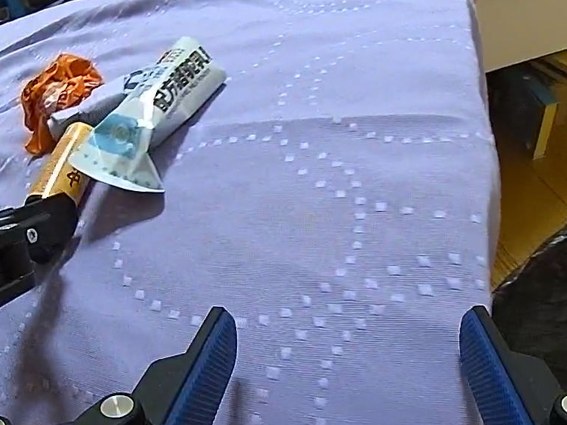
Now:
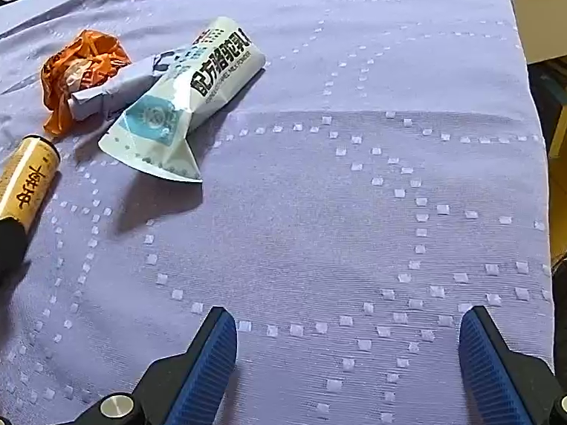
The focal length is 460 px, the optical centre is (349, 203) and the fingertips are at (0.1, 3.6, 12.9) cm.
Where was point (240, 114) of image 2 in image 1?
[200, 127]
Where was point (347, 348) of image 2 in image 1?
[286, 338]
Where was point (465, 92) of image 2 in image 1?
[411, 95]
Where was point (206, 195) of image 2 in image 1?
[167, 203]
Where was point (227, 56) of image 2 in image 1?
[187, 73]
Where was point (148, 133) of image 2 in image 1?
[114, 148]
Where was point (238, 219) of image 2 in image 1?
[194, 224]
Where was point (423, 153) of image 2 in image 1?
[365, 155]
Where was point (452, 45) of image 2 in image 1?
[404, 50]
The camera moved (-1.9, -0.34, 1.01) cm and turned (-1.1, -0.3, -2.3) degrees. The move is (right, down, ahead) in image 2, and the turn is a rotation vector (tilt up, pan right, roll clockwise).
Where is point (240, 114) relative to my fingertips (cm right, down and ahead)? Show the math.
In image 1: (200, 127)
Lens distortion: too large to triangulate
Depth by eye ≈ 19.6 cm
Right of the camera ≈ -4.8 cm
Down from the camera ≈ -3.9 cm
From the fingertips = (right, down, depth) - fingertips = (-4.8, -3.9, 19.6) - (0.1, 3.6, 12.9) = (-4.9, -7.5, 6.7) cm
If I closed now, would that point be between the fingertips? no
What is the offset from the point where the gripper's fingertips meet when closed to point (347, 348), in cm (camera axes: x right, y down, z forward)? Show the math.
In image 1: (286, 338)
Lens distortion: small
Without the rotation = (286, 338) rotated by (1.1, 0.3, 2.3) degrees = (284, 326)
Disparity in x = 284 - 347 = -63 px
Pixels from centre = 284 - 349 = -65 px
Depth = (focal length · move right - pixels from centre · move ahead) / disparity = (460 · (-1.9) - (-65) · 1.01) / (-63) = (-874 - (-65.65)) / (-63) = -808.35 / (-63) = 12.8 cm
Right of the camera ≈ -0.1 cm
Down from the camera ≈ 4.2 cm
From the fingertips = (right, down, depth) - fingertips = (-0.1, 4.2, 12.8) - (0.1, 3.6, 12.9) = (-0.2, 0.6, -0.1) cm
If I closed now, would that point be between the fingertips? yes
